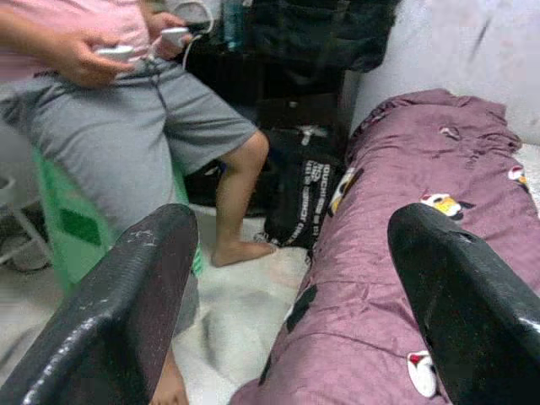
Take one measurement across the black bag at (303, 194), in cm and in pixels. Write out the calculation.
True span ≈ 44.0 cm
Edges: (303, 246), (305, 126)
Span in the image = √((305 - 303)² + (246 - 126)²) = 120 px
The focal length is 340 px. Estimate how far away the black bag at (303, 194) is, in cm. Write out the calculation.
Distance = focal length × true span / span in the image = 340 × 44.0 / 120 = 124.7 cm
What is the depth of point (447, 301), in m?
0.07
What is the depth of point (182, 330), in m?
0.97
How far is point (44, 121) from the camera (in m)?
0.65
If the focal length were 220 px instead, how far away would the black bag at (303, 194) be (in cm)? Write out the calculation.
Distance = focal length × true span / span in the image = 220 × 44.0 / 120 = 80.7 cm
